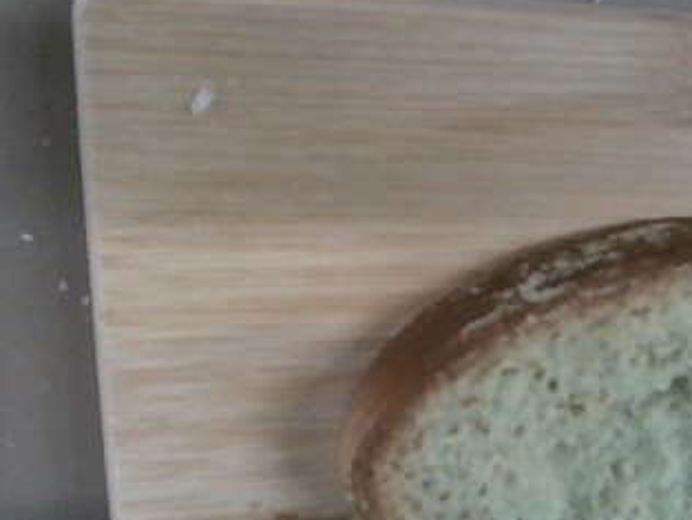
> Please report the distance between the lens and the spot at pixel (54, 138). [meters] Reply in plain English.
The z-distance from the camera to the spot at pixel (54, 138) is 0.139 meters.
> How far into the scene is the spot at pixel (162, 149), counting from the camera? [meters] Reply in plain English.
The range from the camera to the spot at pixel (162, 149) is 0.128 meters.
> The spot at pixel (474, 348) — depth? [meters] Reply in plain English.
The depth of the spot at pixel (474, 348) is 0.126 meters.
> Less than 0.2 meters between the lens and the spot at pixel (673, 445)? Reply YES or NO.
YES
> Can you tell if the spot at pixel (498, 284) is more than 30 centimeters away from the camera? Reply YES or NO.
NO
